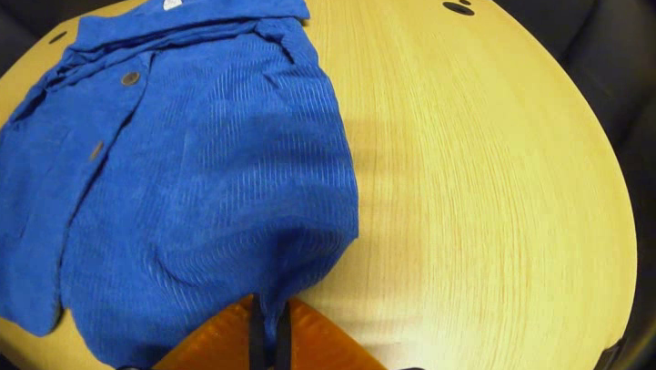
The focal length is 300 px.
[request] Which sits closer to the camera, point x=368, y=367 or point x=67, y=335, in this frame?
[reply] point x=368, y=367
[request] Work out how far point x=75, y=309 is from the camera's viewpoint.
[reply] around 12 cm
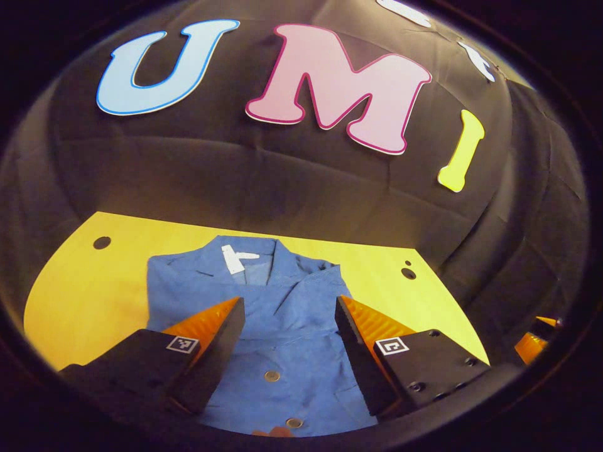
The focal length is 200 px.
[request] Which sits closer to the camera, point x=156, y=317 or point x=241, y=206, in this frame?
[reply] point x=156, y=317
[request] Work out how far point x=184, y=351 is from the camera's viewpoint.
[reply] around 6 cm
